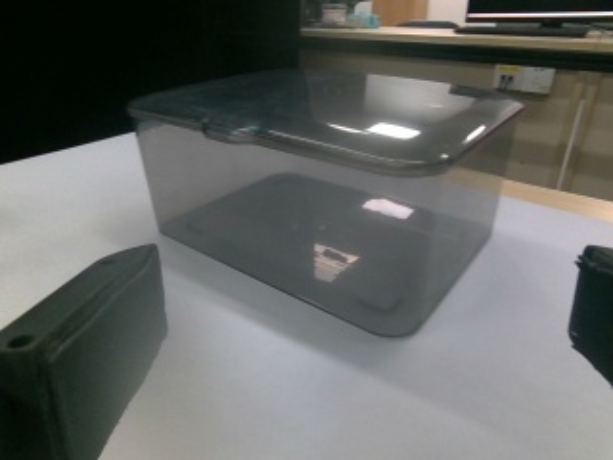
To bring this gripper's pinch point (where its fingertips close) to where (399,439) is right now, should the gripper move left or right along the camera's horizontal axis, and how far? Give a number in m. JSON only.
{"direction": "right", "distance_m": 0.024}

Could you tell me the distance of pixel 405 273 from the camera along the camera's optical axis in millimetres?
204

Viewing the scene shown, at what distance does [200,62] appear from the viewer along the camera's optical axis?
1.499 meters

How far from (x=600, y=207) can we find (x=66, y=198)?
52.5 cm

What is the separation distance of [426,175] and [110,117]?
1.278m

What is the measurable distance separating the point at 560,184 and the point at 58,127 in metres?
1.502

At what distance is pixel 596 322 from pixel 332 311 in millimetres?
170

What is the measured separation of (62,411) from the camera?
0.194 feet

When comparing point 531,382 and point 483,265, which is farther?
point 483,265

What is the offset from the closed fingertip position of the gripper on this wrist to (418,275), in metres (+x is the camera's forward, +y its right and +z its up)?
(0.093, 0.041, -0.016)

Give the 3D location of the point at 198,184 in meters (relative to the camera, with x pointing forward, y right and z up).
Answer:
(0.273, -0.069, 0.029)

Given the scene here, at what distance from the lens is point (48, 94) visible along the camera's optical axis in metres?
1.037

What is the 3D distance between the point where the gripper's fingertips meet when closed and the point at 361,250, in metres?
0.096

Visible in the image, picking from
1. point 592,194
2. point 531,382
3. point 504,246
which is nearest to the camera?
point 531,382

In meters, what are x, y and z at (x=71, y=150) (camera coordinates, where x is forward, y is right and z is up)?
(0.538, -0.295, 0.100)

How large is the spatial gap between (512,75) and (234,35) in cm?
92.4

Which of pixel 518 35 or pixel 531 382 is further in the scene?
pixel 518 35

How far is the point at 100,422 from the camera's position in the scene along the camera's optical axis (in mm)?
68

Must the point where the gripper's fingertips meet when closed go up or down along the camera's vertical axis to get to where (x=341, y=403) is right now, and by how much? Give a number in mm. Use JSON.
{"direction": "down", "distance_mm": 72}

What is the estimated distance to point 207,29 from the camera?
1.454 meters

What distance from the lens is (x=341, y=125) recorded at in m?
0.209

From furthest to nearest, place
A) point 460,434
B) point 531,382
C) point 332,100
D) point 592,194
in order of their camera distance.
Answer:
point 592,194, point 332,100, point 531,382, point 460,434

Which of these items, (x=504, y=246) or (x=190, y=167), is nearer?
(x=190, y=167)

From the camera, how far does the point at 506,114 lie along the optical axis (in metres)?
0.243

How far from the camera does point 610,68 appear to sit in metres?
0.867

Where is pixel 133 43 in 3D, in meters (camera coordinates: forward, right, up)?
(1.313, -0.535, 0.580)
